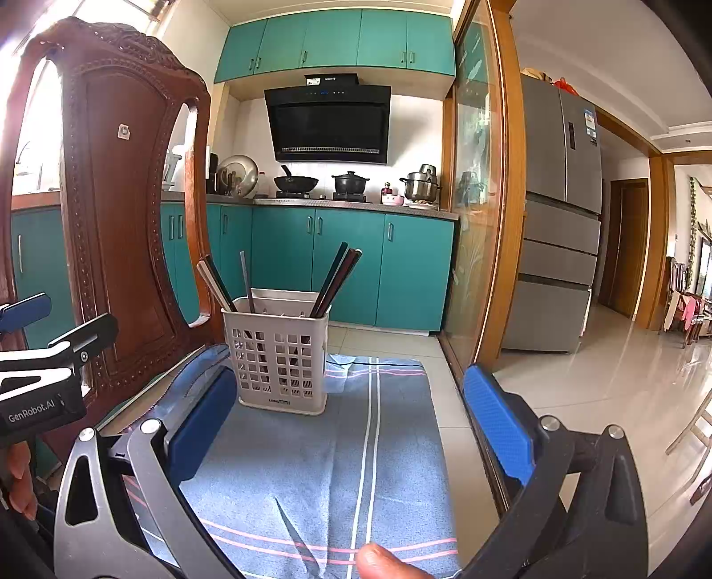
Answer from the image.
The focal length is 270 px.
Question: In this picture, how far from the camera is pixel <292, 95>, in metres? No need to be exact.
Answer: It's about 1.56 metres away.

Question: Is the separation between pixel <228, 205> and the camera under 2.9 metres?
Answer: Yes.

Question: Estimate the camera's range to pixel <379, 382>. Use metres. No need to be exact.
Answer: Estimated at 0.44 metres.

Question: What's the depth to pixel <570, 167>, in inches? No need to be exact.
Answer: Depth: 46 inches.

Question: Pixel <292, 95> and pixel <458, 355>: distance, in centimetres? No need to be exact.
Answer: About 198 centimetres, straight-line.

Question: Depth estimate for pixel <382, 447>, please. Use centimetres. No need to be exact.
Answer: Roughly 31 centimetres from the viewpoint.

